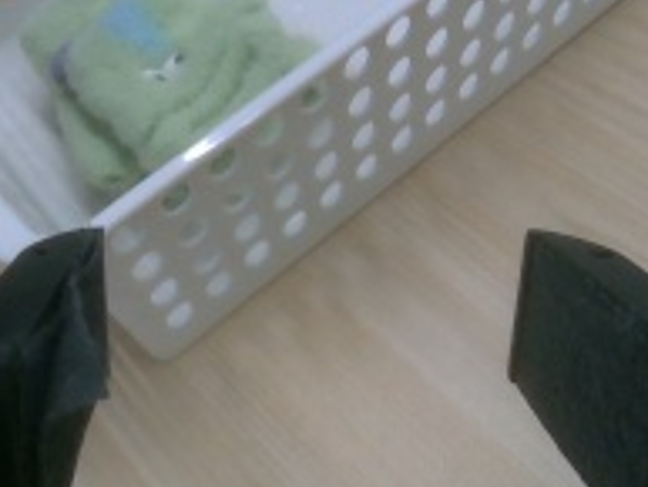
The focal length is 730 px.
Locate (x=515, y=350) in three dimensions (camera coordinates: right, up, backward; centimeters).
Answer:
(2.8, -1.6, -11.1)

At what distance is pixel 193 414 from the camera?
0.726 ft

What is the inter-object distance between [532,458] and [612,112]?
121 millimetres

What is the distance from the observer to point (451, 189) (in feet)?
0.814

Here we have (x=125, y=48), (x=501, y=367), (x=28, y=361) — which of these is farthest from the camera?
(x=125, y=48)

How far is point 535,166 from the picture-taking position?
24.8 cm

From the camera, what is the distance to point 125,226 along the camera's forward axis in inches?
6.57

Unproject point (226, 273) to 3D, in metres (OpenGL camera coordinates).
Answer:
(-0.029, -0.009, -0.215)

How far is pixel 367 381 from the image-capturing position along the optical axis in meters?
0.219

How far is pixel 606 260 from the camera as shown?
92 mm

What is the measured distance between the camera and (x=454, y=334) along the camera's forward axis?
222 mm

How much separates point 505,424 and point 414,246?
0.062 meters

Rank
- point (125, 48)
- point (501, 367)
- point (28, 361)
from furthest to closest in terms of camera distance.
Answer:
point (125, 48), point (501, 367), point (28, 361)

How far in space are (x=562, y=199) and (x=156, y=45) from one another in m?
0.143

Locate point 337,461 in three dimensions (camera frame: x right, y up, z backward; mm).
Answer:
(3, -62, -208)

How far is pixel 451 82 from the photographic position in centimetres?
22.8

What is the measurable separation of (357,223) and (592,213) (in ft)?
0.238

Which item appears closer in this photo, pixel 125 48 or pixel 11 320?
pixel 11 320

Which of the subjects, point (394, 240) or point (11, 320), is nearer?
point (11, 320)

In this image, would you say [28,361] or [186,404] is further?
[186,404]

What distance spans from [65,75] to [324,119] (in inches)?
4.20

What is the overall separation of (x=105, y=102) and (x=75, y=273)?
0.162 meters

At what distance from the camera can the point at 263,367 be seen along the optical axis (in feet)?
0.740
